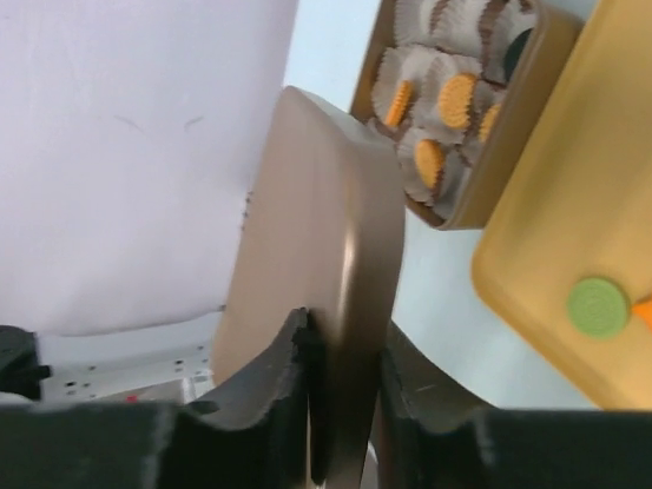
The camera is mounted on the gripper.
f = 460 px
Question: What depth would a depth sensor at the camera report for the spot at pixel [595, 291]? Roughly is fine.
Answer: 32 centimetres

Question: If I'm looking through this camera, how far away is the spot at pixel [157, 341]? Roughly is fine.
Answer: 78 centimetres

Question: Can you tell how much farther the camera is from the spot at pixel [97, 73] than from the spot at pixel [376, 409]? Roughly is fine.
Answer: 55 centimetres

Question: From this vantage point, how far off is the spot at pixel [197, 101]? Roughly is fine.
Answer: 74 centimetres

